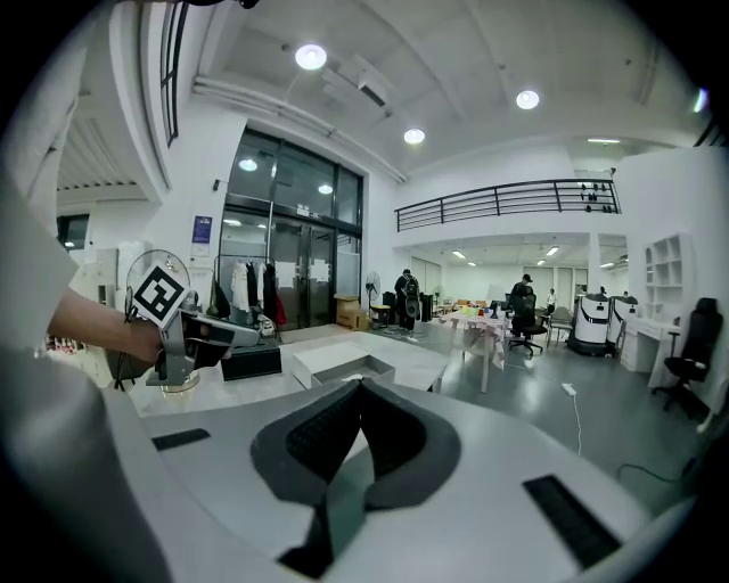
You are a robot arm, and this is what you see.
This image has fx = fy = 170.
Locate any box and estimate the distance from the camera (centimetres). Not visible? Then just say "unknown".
(x=361, y=370), 58 centimetres
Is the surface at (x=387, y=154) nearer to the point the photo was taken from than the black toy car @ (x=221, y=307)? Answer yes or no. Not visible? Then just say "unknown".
unknown
